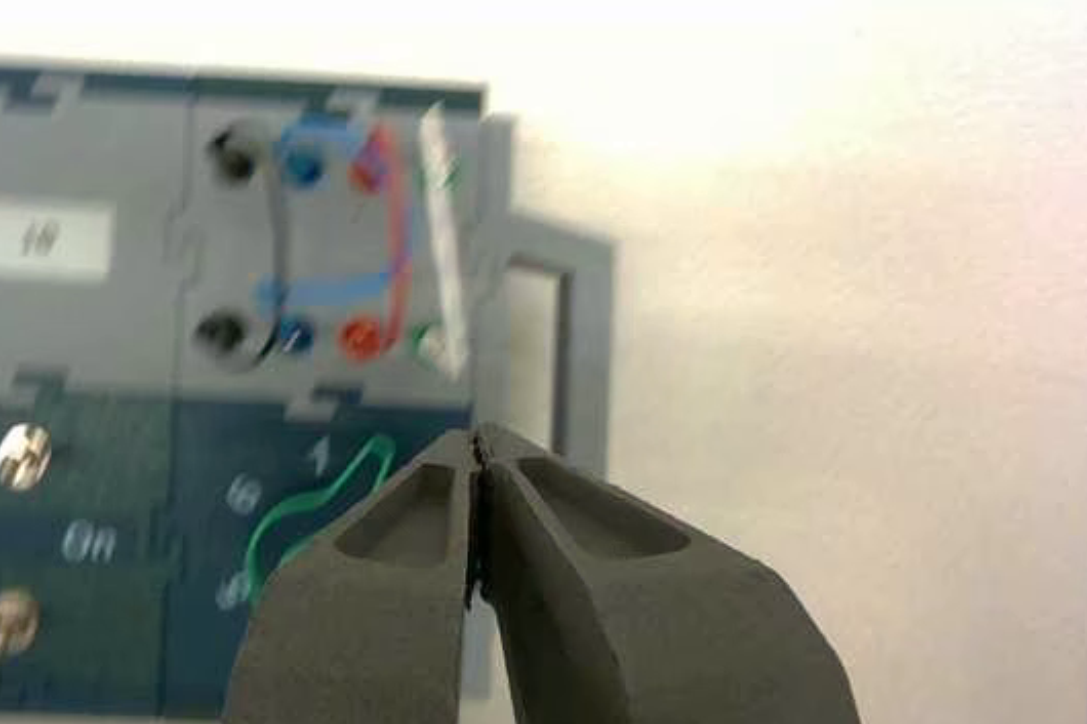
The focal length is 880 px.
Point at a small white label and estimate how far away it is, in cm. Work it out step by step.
Pixel: (33, 238)
Edge pixels: (36, 279), (40, 201)
Size in pixels = sqrt((40 - 36)^2 + (279 - 201)^2) = 78 px
True size ≈ 2.7 cm
Depth = focal length * true size / size in pixels = 880 * 2.7 / 78 = 30.5 cm
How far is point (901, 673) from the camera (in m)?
0.388
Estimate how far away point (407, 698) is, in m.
0.070
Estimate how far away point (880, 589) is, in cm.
38.9
